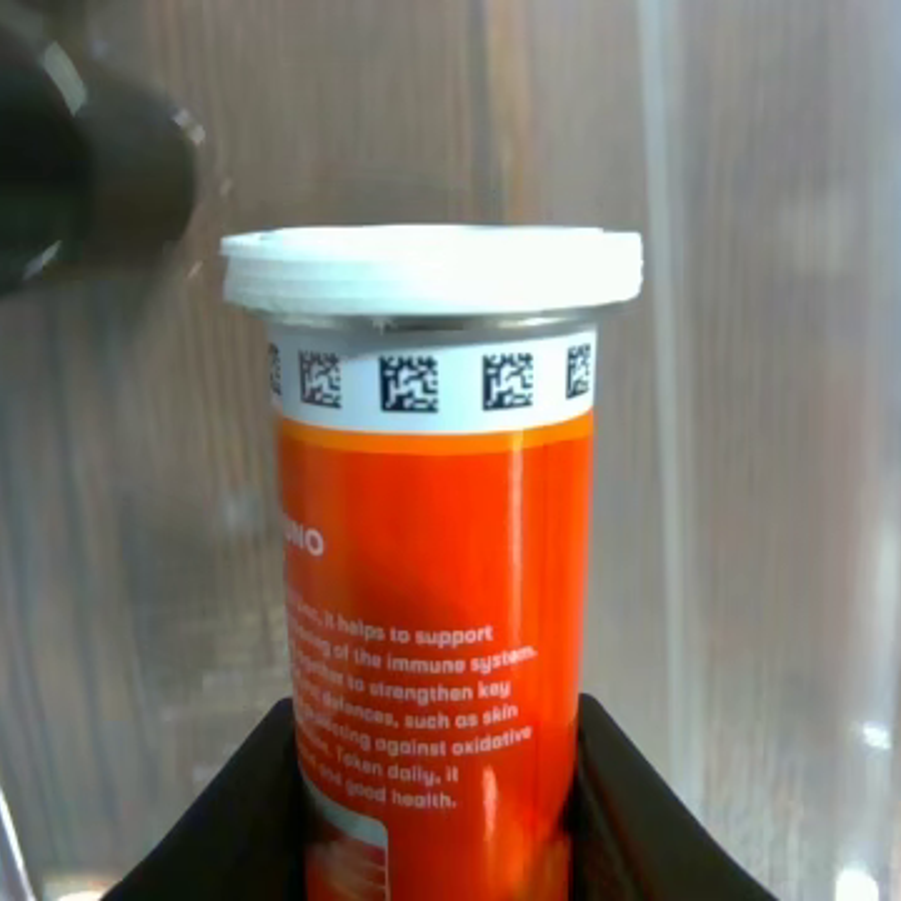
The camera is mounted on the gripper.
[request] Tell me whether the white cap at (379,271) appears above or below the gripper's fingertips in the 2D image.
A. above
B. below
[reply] A
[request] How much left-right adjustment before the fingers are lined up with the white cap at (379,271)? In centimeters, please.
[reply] left 0.4 cm
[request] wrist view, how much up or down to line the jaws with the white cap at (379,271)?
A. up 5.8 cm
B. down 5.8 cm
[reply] A
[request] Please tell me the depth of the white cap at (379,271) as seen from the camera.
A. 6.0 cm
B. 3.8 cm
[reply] A
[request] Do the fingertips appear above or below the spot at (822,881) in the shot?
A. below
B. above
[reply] B
